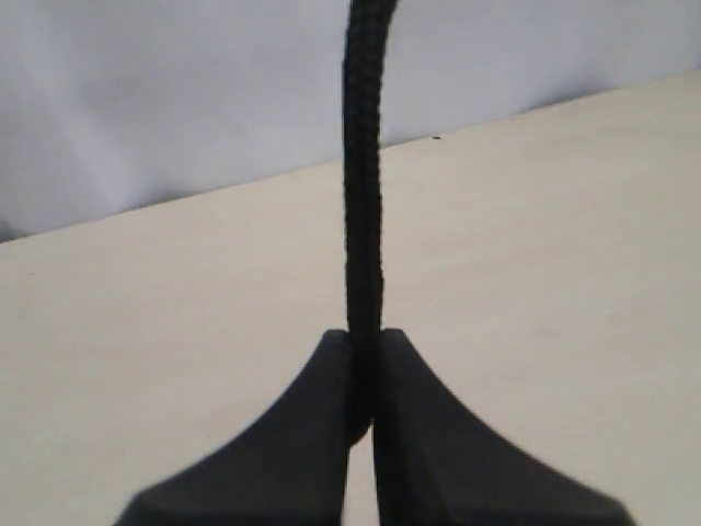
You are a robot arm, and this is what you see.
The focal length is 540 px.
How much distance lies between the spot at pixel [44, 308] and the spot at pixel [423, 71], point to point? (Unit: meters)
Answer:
About 0.364 meters, straight-line.
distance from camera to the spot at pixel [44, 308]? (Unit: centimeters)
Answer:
The camera is 43.8 centimeters from the spot at pixel [44, 308].
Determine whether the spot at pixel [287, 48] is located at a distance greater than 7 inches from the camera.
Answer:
Yes
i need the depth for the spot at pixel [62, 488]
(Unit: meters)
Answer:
0.313 meters, roughly.
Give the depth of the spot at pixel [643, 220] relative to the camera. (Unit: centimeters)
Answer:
Its depth is about 37.4 centimeters.
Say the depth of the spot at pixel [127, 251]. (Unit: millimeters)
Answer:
Somewhere near 472 millimeters.
